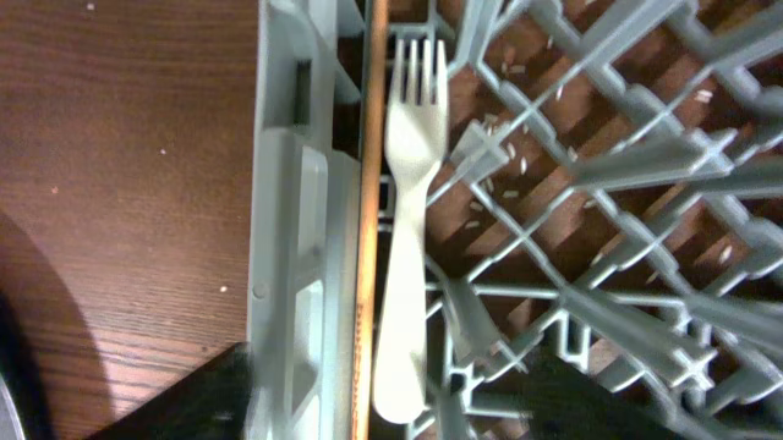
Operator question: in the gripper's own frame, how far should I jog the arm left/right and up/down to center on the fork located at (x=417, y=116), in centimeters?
You'd move 1.2 centimeters right and 4.0 centimeters up.

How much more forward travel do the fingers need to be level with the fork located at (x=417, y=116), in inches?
About 4.0 inches, forward only.

